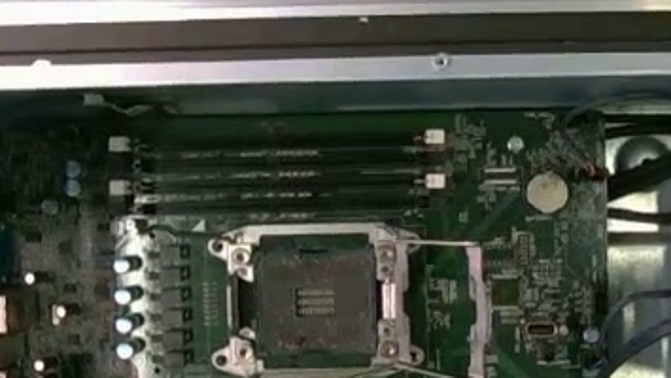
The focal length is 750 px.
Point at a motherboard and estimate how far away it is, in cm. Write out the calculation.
Location: (246, 290)
Endpoints: (1, 369), (588, 365)
Size in the image = √((588 - 1)² + (369 - 365)²) = 587 px
True size ≈ 28.1 cm
Depth = focal length × true size / size in the image = 750 × 28.1 / 587 = 35.9 cm
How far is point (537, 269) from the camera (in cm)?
36.9
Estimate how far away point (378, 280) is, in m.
0.365
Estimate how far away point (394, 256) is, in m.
0.360
